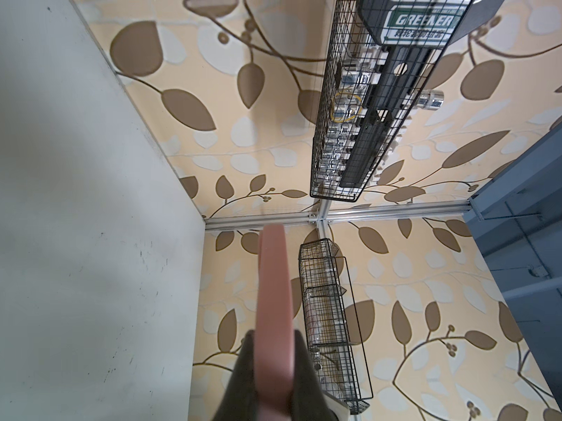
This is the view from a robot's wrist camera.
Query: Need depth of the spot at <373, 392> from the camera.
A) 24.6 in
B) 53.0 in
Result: A
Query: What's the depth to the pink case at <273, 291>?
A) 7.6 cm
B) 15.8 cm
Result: A
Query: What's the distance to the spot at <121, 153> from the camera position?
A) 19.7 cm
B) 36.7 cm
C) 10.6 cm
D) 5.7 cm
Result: B
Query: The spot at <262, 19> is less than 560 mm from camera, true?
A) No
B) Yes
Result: B
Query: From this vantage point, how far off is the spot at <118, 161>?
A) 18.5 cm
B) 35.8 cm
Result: B
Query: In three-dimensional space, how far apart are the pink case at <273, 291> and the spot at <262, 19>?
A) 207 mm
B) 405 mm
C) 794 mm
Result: B
